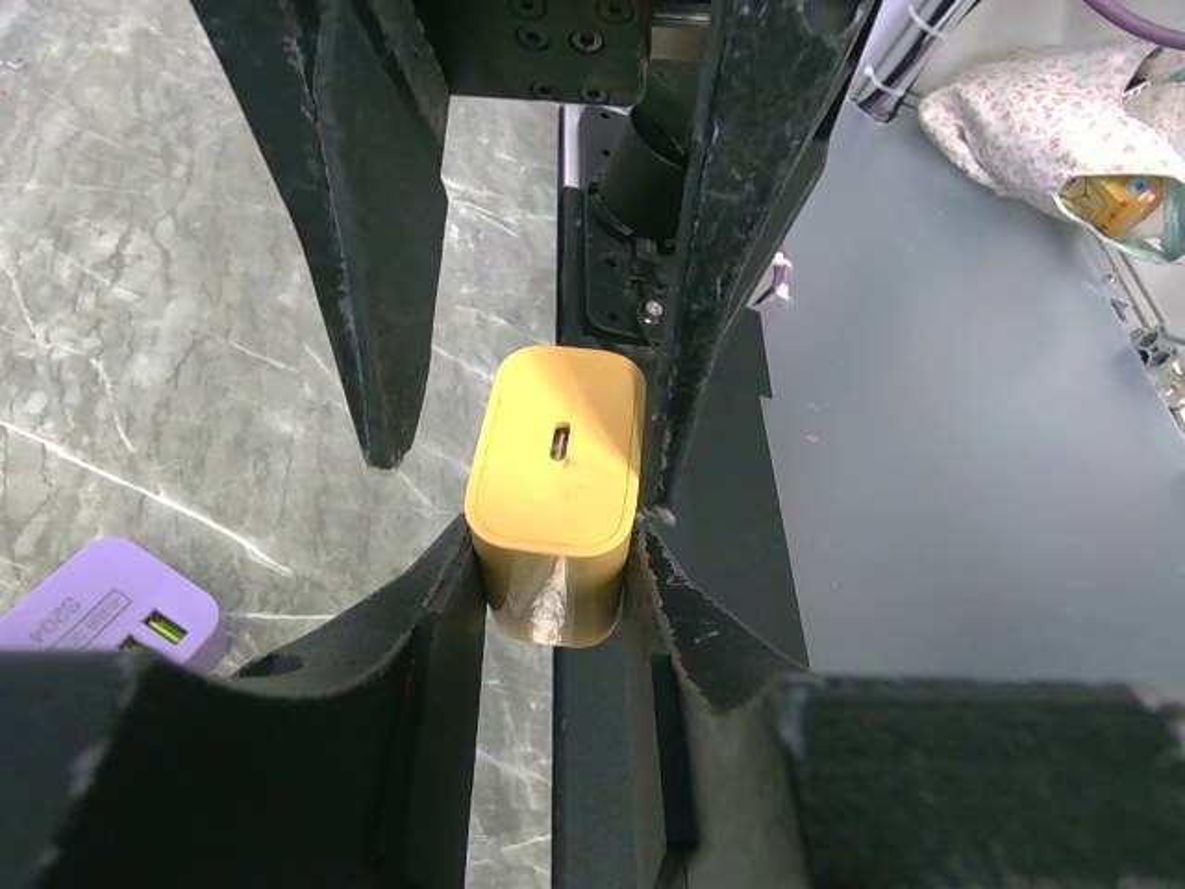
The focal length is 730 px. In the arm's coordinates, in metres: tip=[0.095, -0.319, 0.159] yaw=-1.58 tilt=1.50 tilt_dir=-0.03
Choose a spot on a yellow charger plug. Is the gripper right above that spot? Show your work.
Yellow charger plug: pixel (552, 480)
Going straight down, the gripper lands at: (561, 535)
Gap right in the picture: about -0.010 m
Gap up in the picture: about -0.008 m, ignoring height (the point only appears above the landing spot because of the viewpoint)
Picture right, in the arm's axes = (cos(yaw), sin(yaw)) = (cos(-1.58), sin(-1.58)) = (-0.009, -1.000)
Picture up, in the arm's axes = (-sin(yaw), cos(yaw)) = (1.000, -0.009)
Move = gap right * picture right + gap up * picture up = -0.010 * (-0.009, -1.000) + (-0.008) * (1.000, -0.009) = (-0.008, 0.010) m
Goal = tip + move = (0.095, -0.319) + (-0.008, 0.010) = (0.087, -0.309) m
Distance to move = sqrt((-0.008)^2 + 0.010^2) = 0.013 m
Lined up (within 0.02 m)? 0.013 < 0.02, so yes
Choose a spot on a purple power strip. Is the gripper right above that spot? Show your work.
Purple power strip: pixel (113, 601)
Going straight down, the gripper lands at: (561, 535)
Gap right in the picture: about -0.108 m
Gap up in the picture: about 0.015 m, ignoring height (the point only appears below the landing spot because of the viewpoint)
Picture right, in the arm's axes = (cos(yaw), sin(yaw)) = (cos(-1.58), sin(-1.58)) = (-0.009, -1.000)
Picture up, in the arm's axes = (-sin(yaw), cos(yaw)) = (1.000, -0.009)
Move = gap right * picture right + gap up * picture up = -0.108 * (-0.009, -1.000) + 0.015 * (1.000, -0.009) = (0.016, 0.108) m
Goal = tip + move = (0.095, -0.319) + (0.016, 0.108) = (0.111, -0.211) m
Distance to move = sqrt(0.016^2 + 0.108^2) = 0.109 m
Lined up (within 0.02 m)? 0.109 >= 0.02, so no
